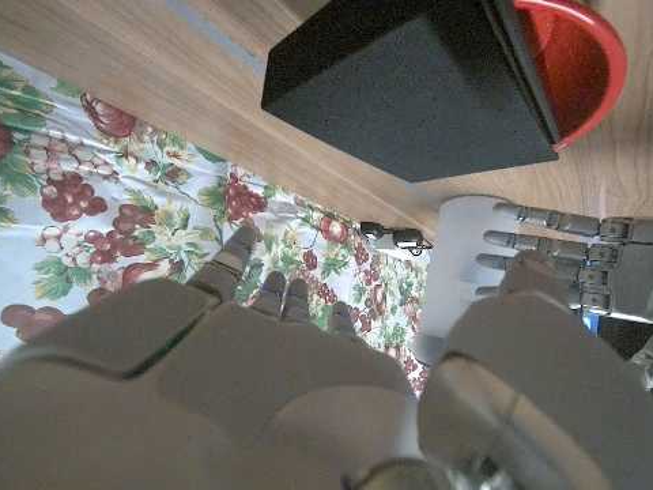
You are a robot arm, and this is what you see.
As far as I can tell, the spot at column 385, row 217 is 70.2 cm from the camera.
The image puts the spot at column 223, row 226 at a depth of 56.5 cm.
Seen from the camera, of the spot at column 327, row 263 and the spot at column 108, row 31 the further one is the spot at column 327, row 263.
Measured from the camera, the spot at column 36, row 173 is 40.9 cm away.
